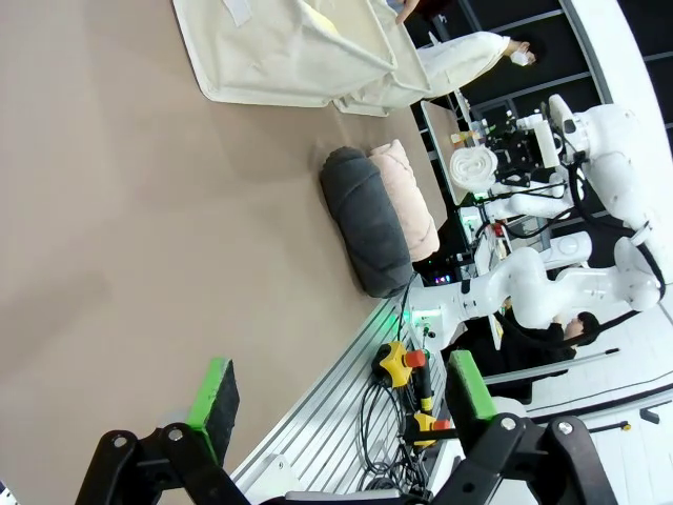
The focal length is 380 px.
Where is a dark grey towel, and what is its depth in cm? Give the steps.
Position in the image: (359, 202)
Endpoints: (342, 232), (395, 210)
Size in the image = sqrt((395 - 342)^2 + (232 - 210)^2) = 57 px
Physical size ≈ 7.7 cm
Depth = focal length * physical size / size in the image = 380 * 7.7 / 57 = 51.3 cm
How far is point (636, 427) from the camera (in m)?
1.950
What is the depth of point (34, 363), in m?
0.167
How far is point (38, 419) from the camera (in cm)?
15.8
